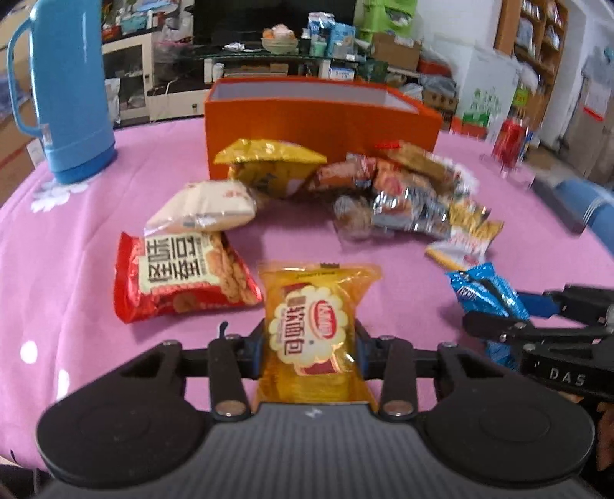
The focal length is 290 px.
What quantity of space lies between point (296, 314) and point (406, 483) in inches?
3.75

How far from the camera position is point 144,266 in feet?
0.58

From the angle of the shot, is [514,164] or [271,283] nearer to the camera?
[271,283]

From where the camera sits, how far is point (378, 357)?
9.9cm

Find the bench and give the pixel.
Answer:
(57, 268)

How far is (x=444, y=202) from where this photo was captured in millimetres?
306

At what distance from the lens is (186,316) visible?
0.19 meters

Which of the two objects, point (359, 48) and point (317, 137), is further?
point (359, 48)

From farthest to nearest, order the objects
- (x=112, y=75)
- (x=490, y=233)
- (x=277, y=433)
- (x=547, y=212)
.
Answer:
(x=112, y=75) → (x=547, y=212) → (x=490, y=233) → (x=277, y=433)

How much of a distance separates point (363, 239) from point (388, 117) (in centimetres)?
14.8

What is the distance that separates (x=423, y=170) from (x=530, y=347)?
0.23m

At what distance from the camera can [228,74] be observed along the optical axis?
131.4cm

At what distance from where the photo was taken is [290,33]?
119.5 cm

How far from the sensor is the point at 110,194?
11.31 inches

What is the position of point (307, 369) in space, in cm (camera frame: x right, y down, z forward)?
(-0.4, 4.9, 11.7)

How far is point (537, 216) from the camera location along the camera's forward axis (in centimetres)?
37.9

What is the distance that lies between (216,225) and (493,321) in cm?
20.4

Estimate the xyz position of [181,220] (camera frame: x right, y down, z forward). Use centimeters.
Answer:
(-10.1, -2.6, 19.7)
